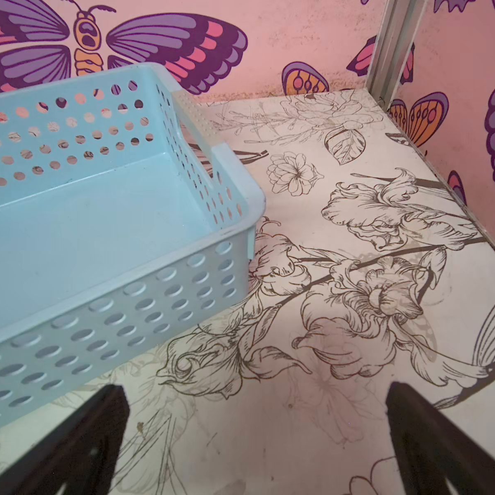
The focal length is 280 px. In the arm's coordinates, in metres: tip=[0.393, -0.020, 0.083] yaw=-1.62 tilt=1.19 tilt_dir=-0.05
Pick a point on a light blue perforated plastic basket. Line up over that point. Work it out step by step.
Light blue perforated plastic basket: at (60, 239)
Going straight down, the gripper lands at: (257, 440)
Gap right in the picture ≈ -0.168 m
Gap up in the picture ≈ 0.133 m
Picture right, in the arm's axes = (cos(yaw), sin(yaw)) = (cos(-1.62), sin(-1.62)) = (-0.049, -0.999)
Picture up, in the arm's axes = (-sin(yaw), cos(yaw)) = (0.999, -0.049)
Move = gap right × picture right + gap up × picture up = -0.168 × (-0.049, -0.999) + 0.133 × (0.999, -0.049) = (0.141, 0.161) m
New position = tip + move = (0.393, -0.020) + (0.141, 0.161) = (0.534, 0.141) m
Distance to move = √(0.141² + 0.161²) = 0.214 m
Lined up before moving (within 0.02 m)? 0.214 ≥ 0.02, so no
